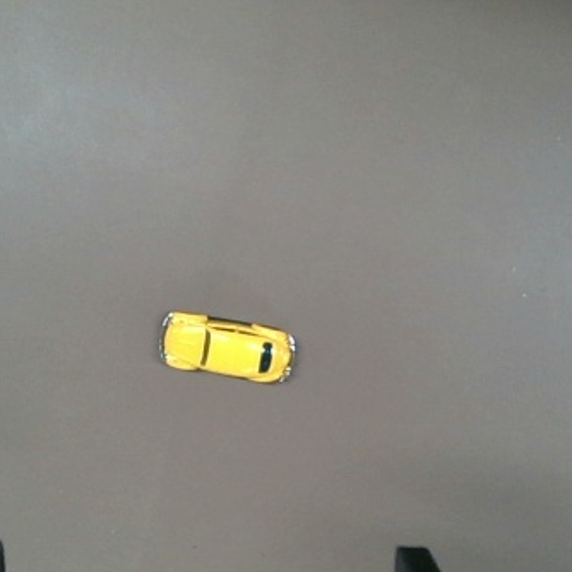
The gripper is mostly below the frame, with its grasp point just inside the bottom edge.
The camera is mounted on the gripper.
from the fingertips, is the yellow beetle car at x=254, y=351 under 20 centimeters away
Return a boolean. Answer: false
